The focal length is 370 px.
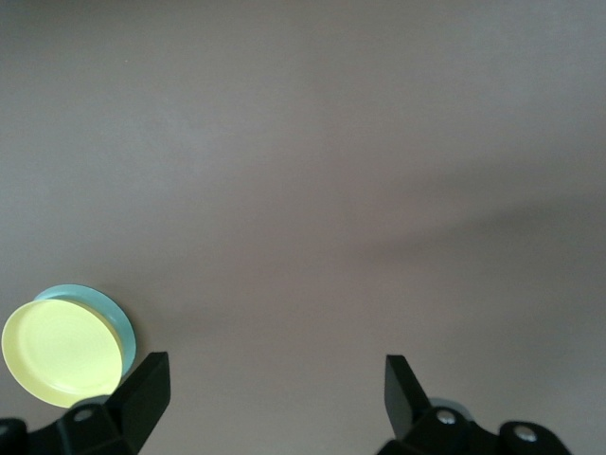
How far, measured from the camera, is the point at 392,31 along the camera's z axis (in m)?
0.449

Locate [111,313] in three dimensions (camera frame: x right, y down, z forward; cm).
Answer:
(-29.3, 12.7, 55.0)

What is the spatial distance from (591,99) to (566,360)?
0.361 metres

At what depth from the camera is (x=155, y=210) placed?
523 millimetres

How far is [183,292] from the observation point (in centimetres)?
54.9

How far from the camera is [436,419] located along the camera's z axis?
104 mm

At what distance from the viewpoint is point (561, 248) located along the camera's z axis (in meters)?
0.492

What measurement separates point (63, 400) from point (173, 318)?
226 mm

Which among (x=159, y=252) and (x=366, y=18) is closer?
(x=366, y=18)

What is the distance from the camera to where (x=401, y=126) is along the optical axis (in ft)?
1.549

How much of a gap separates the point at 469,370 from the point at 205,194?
0.462m

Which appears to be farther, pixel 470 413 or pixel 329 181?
pixel 470 413

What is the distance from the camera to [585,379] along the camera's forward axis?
531 millimetres

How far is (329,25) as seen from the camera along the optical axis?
1.483 ft

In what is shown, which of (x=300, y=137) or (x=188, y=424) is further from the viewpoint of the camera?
(x=188, y=424)

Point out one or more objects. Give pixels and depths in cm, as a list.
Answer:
- green plate [121,321]: 55.5 cm
- yellow plate [62,352]: 56.5 cm

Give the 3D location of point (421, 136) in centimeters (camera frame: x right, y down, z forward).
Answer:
(15.1, -11.9, 47.4)

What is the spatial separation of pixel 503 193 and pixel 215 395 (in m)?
0.523
